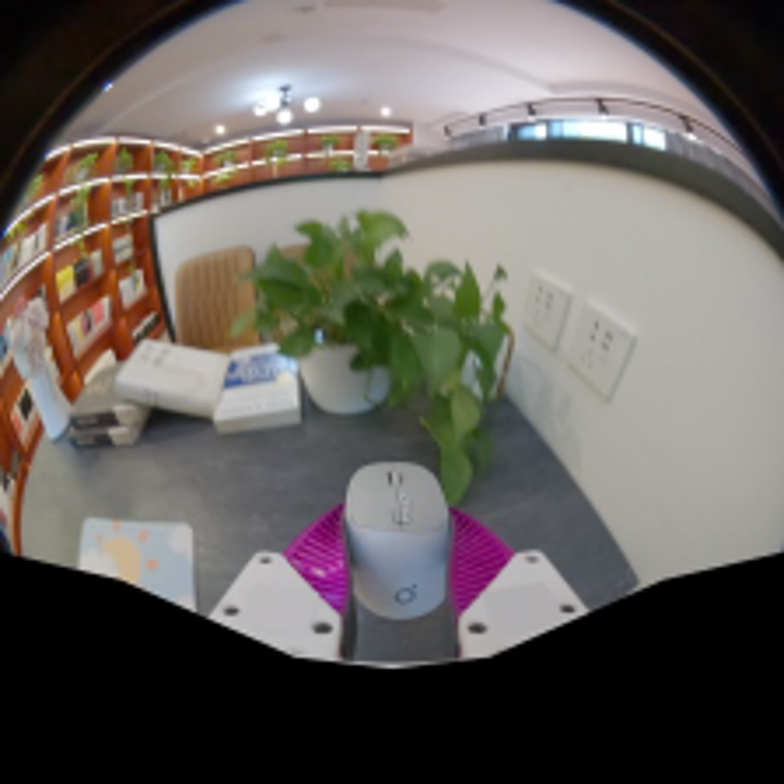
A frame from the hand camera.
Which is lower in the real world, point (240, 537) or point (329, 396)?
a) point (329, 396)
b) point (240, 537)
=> b
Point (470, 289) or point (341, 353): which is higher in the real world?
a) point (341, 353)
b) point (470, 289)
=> b
